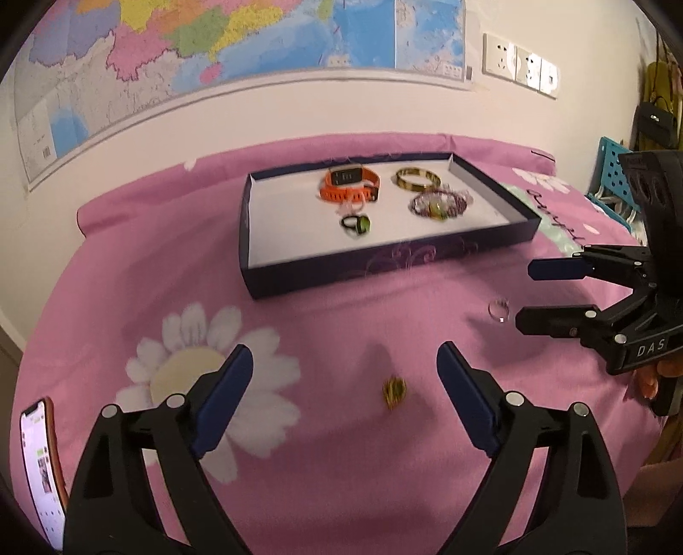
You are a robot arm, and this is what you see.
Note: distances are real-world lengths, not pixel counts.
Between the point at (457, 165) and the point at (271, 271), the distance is 31.9 centimetres.
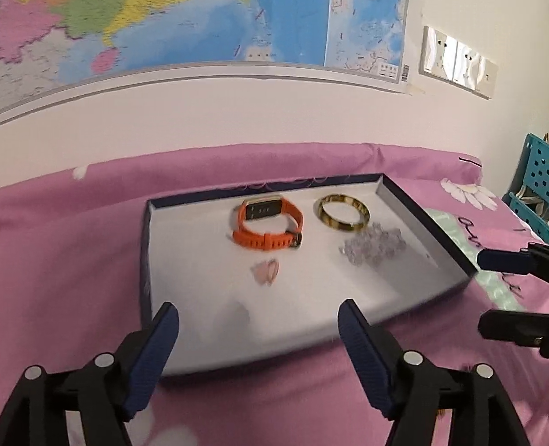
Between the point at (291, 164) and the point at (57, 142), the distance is 32.9 centimetres.
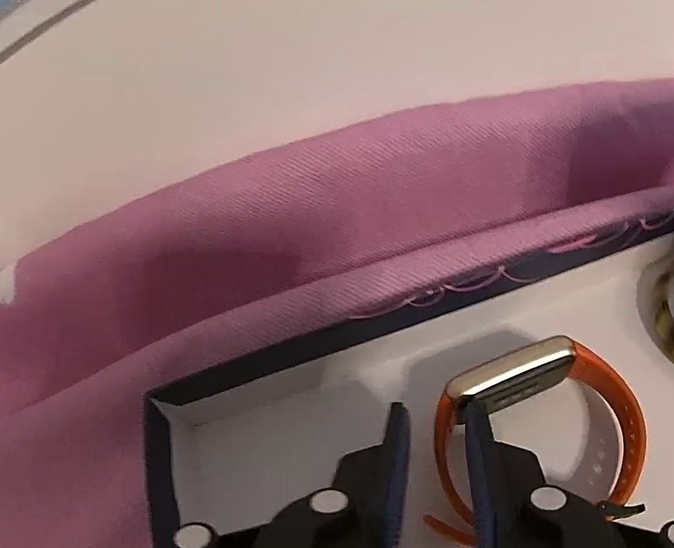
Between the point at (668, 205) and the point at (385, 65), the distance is 12.9 centimetres.
